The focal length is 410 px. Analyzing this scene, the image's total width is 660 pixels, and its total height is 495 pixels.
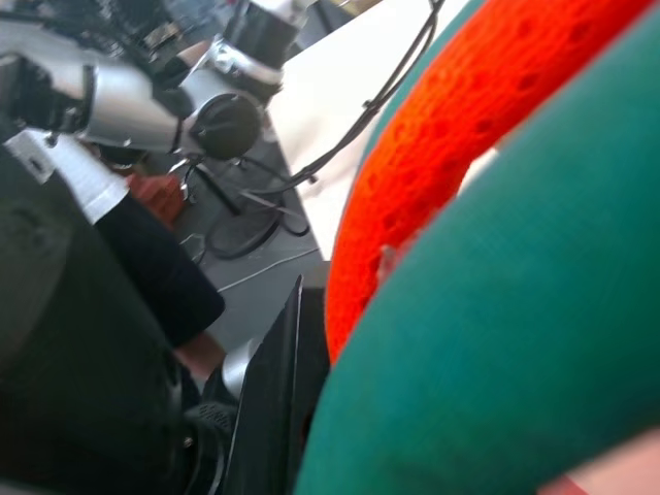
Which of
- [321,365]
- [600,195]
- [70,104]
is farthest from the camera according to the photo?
[70,104]

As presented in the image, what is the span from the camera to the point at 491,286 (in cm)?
4.2

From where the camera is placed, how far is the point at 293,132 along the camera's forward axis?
500 millimetres

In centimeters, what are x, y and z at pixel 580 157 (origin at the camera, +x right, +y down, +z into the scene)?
(2.4, -0.8, 3.8)

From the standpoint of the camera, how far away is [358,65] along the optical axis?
0.529 m

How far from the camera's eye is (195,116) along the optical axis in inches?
12.71

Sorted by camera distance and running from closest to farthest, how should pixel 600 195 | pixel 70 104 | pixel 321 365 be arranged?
1. pixel 600 195
2. pixel 321 365
3. pixel 70 104

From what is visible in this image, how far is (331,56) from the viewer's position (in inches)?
23.30

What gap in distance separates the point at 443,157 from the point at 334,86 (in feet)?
1.666

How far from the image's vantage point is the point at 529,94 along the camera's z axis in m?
0.048

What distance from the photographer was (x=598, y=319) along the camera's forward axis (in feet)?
0.123

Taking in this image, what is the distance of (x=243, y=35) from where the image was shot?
321 mm

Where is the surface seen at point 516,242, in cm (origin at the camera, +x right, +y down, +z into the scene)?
(1.9, 0.0, 4.1)

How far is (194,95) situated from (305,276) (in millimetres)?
294

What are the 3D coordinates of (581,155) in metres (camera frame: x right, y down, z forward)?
(0.024, -0.009, 0.038)

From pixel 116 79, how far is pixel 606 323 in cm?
33.7

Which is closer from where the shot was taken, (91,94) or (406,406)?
(406,406)

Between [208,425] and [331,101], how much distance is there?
15.07 inches

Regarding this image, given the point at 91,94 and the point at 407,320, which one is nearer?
the point at 407,320

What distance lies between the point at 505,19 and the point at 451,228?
1.01 inches

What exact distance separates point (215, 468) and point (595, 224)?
0.340 m

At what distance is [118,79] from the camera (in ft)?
0.964

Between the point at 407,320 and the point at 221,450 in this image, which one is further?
the point at 221,450
